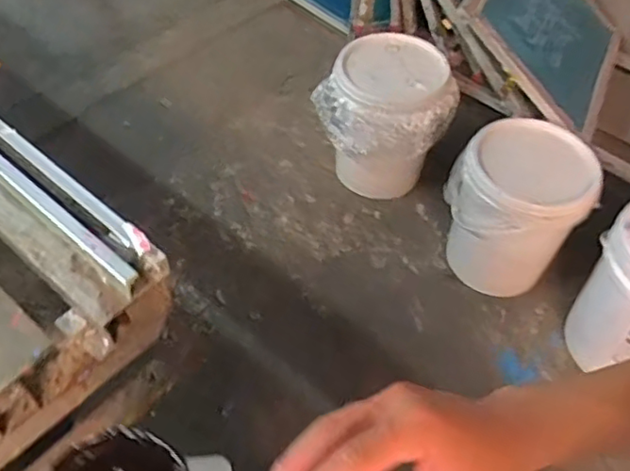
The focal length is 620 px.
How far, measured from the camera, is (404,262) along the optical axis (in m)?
1.73

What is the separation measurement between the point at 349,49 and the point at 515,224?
65.4 cm

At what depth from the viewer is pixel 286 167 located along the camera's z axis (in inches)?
75.85

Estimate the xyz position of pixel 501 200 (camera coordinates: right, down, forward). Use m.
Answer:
(0.420, -0.080, 1.390)

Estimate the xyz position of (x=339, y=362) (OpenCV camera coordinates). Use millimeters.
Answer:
(63, 333, 1620)

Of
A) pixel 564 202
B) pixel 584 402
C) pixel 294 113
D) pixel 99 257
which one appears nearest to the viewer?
pixel 584 402

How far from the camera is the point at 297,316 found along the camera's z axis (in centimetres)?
164.5

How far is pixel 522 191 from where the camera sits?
1.43 m

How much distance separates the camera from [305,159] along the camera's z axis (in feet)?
6.39

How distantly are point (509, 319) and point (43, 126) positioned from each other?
1.42 meters

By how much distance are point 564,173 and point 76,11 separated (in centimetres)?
173.8

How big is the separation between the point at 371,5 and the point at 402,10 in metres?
0.09

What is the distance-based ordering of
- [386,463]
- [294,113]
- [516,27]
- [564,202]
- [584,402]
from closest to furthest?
[386,463] → [584,402] → [564,202] → [516,27] → [294,113]

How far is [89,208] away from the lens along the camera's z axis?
657 mm

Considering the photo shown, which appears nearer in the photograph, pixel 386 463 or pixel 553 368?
pixel 386 463

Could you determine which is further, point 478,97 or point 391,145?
point 478,97

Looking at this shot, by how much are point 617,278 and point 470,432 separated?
1141 mm

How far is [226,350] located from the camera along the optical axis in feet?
5.04

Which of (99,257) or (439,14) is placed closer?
(99,257)

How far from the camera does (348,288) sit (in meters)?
1.70

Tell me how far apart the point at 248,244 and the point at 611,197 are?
96.0cm

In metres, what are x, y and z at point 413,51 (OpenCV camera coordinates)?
(0.268, -0.502, 1.680)

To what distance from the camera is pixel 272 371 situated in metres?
1.55
